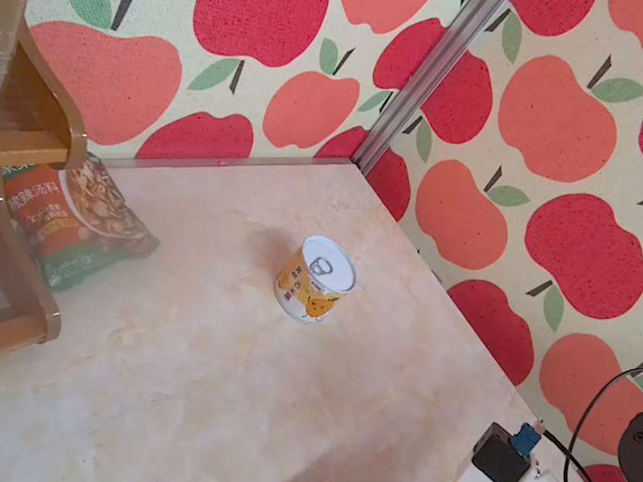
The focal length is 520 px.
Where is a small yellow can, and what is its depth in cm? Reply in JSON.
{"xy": [317, 279], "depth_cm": 56.2}
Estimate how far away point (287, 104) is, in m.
0.735
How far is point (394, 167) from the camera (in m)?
0.954
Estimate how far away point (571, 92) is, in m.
0.758
